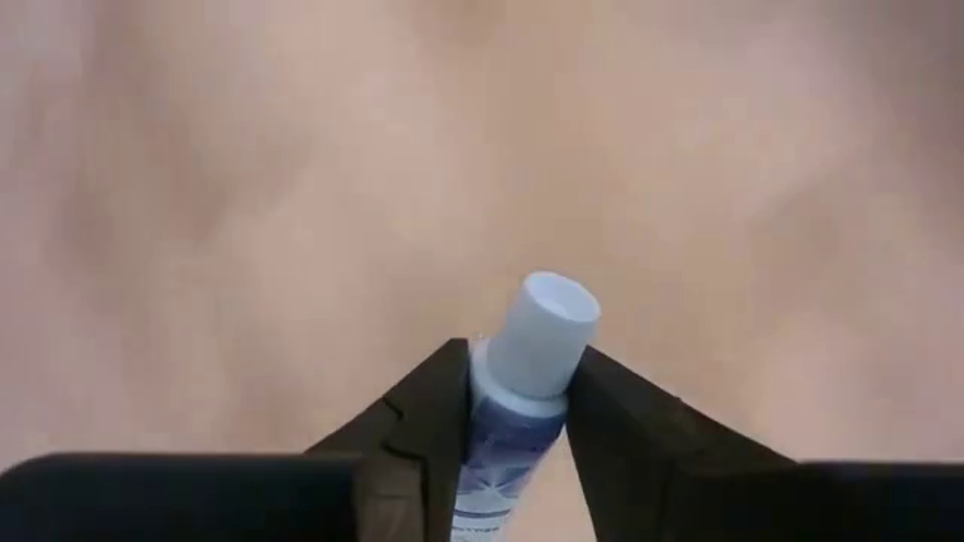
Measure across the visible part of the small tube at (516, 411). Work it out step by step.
Actual size ≈ 1.7 cm
Edges: (472, 397), (562, 426)
Size in the image = √((562 − 472)² + (426 − 397)²) = 95 px
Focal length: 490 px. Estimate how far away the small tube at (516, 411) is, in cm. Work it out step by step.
Depth = focal length × actual size ÷ size in the image = 490 × 1.7 ÷ 95 = 8.8 cm
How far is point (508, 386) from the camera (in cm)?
8.6
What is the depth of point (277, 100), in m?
0.17
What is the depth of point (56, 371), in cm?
17.6
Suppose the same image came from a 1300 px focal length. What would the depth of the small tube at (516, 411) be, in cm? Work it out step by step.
Depth = focal length × actual size ÷ size in the image = 1300 × 1.7 ÷ 95 = 23.3 cm
